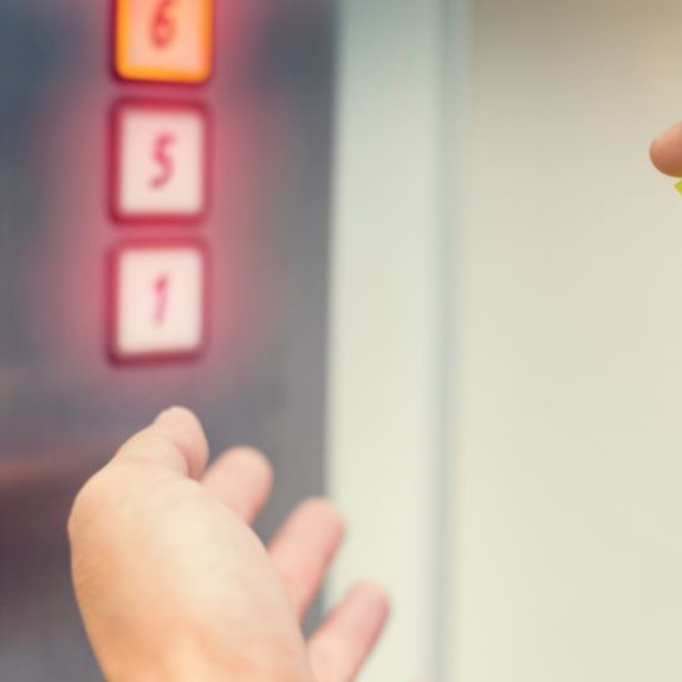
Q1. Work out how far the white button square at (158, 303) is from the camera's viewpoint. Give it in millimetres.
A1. Roughly 600mm.

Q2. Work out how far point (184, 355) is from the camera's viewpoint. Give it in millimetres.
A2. Roughly 612mm.

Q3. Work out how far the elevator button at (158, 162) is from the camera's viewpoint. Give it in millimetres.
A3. Roughly 590mm.

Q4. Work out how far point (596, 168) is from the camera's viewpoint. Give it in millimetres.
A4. Roughly 676mm.

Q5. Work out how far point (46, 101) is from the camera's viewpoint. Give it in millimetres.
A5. Roughly 568mm.

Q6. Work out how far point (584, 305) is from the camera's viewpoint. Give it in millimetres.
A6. Roughly 691mm.

